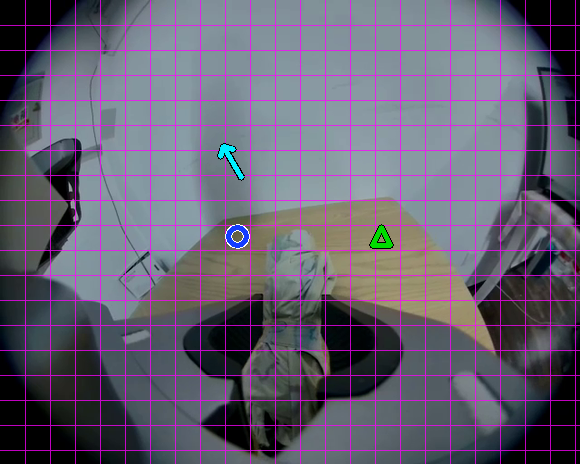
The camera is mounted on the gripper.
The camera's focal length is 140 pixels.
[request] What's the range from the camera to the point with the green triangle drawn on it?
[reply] about 0.224 meters
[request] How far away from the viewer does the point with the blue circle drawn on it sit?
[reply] about 0.372 meters
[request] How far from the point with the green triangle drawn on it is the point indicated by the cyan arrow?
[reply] about 0.486 meters
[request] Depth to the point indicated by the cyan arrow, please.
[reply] about 0.364 meters
